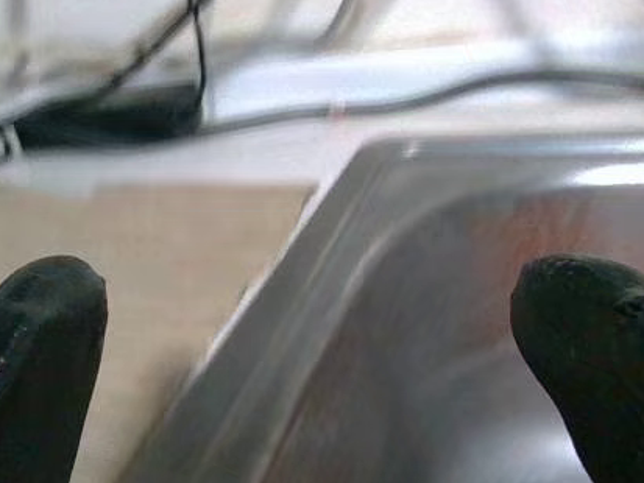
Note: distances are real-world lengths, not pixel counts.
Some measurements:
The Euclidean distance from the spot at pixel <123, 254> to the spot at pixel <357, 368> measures 4.8 inches.
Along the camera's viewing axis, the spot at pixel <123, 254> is 11.1 inches out.
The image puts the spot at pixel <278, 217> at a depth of 11.7 inches.
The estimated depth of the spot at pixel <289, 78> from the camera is 16.9 inches.
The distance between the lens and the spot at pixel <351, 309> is 9.5 inches.
